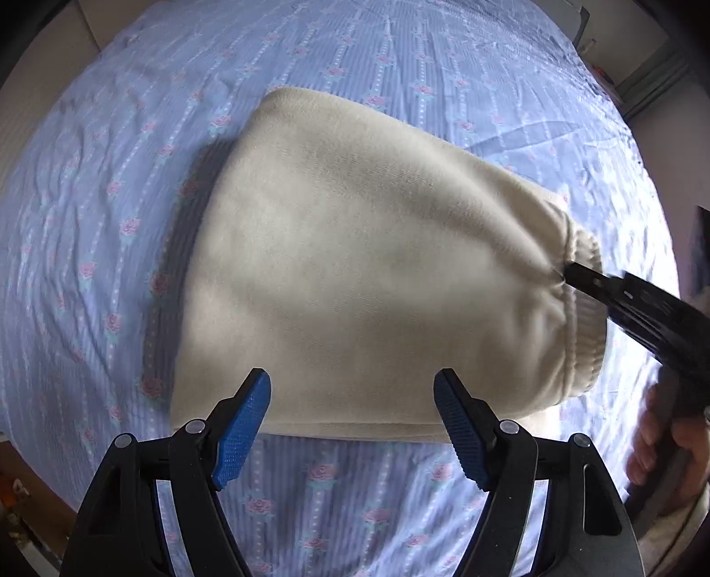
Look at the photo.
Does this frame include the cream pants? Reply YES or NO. YES
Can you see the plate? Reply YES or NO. NO
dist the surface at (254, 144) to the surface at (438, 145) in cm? approx. 12.2 centimeters
